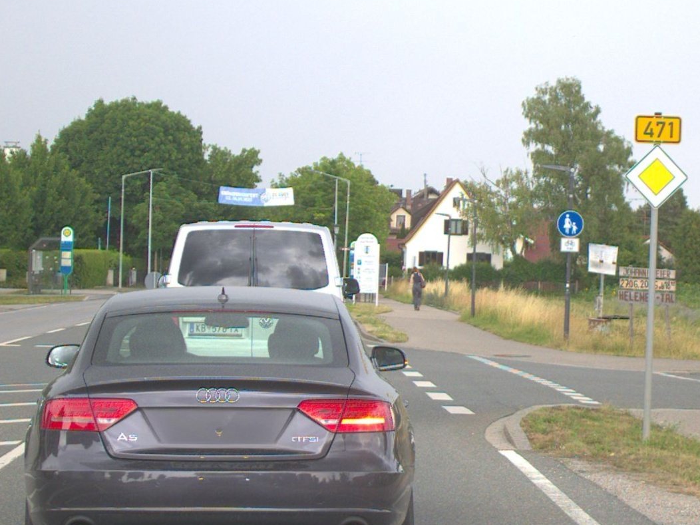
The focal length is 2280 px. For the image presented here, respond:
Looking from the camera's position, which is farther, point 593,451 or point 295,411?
point 593,451

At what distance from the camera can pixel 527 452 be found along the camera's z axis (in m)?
18.9

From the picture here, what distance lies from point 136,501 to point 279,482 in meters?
0.61

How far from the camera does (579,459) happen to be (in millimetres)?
18411

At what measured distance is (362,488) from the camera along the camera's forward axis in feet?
31.9

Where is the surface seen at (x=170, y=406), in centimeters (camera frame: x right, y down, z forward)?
(-77, 61, 970)

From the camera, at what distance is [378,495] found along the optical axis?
965cm

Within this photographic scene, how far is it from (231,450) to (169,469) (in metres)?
0.28

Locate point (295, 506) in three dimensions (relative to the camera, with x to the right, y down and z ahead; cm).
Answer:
(-23, 102, 962)

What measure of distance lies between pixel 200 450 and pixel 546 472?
25.5 ft

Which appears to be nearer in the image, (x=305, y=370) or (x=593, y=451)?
(x=305, y=370)

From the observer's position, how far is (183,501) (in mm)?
9592

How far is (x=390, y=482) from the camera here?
9.77m

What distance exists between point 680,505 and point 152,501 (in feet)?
21.3

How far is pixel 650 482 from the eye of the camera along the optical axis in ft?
54.9

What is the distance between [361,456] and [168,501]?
2.79ft

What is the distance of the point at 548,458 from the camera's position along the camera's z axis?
60.5 feet

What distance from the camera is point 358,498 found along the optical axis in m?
9.65

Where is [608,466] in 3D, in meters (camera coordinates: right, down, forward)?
(2.02, 1.59, 17.79)

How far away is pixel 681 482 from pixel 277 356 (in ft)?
24.2
